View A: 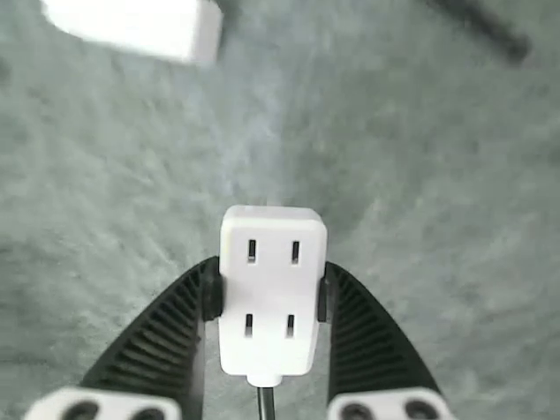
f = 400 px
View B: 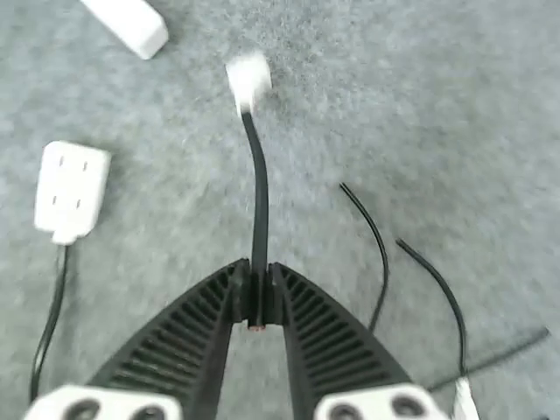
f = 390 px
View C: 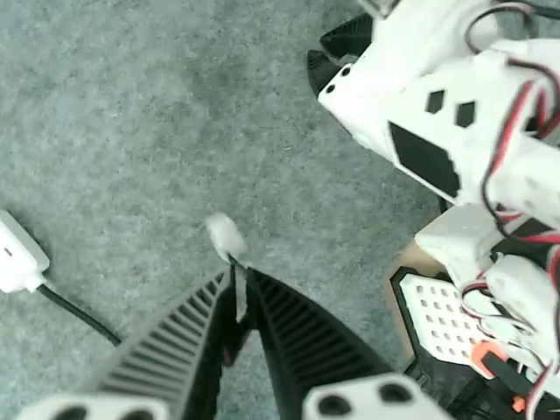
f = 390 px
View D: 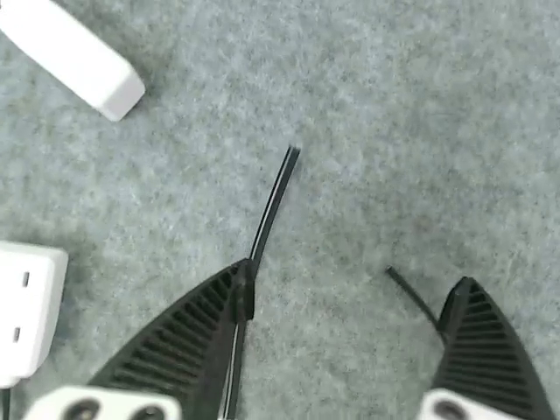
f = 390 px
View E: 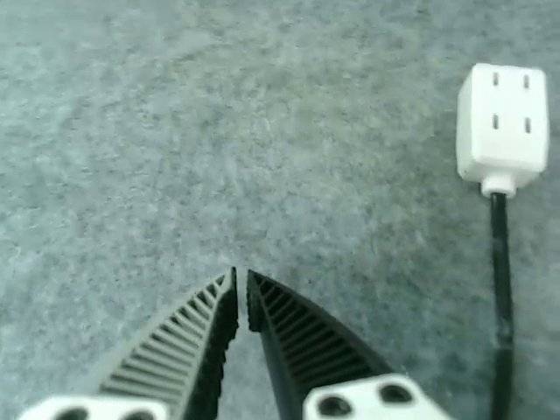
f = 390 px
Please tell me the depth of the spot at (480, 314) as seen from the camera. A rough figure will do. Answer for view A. 17 cm
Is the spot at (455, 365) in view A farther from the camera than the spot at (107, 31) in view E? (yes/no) No
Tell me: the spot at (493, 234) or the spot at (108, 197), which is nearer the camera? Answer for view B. The spot at (108, 197)
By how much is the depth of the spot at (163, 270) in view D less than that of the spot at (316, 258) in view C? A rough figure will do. 10 cm
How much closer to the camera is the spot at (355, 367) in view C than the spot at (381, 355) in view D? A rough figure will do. 11 cm
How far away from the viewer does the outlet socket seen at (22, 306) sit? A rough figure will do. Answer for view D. 16 cm
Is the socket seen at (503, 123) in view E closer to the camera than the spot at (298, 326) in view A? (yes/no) No
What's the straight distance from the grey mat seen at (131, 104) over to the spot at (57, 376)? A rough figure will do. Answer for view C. 19 cm
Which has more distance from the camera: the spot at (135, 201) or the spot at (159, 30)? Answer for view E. The spot at (159, 30)
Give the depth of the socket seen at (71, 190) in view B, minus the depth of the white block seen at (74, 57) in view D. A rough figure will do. 9 cm
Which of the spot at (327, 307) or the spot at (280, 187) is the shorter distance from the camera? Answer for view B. The spot at (327, 307)
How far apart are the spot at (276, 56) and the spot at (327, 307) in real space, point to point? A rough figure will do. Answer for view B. 19 cm
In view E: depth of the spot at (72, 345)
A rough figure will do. 16 cm
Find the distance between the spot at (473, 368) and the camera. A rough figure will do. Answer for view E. 15 cm
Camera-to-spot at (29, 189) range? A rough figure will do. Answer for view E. 19 cm
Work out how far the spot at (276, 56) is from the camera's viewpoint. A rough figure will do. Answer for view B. 25 cm
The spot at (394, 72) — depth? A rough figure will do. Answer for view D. 20 cm
